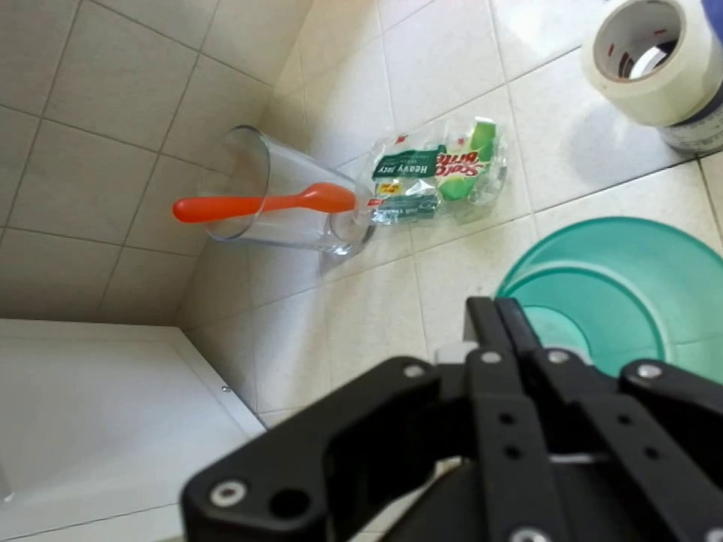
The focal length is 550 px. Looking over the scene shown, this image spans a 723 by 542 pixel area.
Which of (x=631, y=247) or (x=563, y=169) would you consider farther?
(x=563, y=169)

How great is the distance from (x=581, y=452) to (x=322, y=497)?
0.159ft

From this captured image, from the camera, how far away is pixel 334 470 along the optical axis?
0.097m

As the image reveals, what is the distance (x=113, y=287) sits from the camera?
2.047 ft

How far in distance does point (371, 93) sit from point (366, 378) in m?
0.445

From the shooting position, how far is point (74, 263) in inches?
23.01

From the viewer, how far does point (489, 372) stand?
120 millimetres

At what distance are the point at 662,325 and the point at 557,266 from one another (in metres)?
0.040

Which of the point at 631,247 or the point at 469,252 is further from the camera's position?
the point at 469,252

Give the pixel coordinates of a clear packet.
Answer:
(434, 172)

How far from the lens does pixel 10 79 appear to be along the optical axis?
0.469m

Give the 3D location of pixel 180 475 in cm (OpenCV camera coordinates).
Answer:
(-13.7, 15.6, 42.7)

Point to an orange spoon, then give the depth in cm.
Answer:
[241,207], 44.1 cm

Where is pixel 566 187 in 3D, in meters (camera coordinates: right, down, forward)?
(0.145, -0.059, 0.383)

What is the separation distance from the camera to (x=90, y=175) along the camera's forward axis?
0.548 meters

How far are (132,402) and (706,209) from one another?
461 mm

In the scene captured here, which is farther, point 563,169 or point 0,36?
point 0,36

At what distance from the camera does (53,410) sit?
43.4cm

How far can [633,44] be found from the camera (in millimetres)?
293
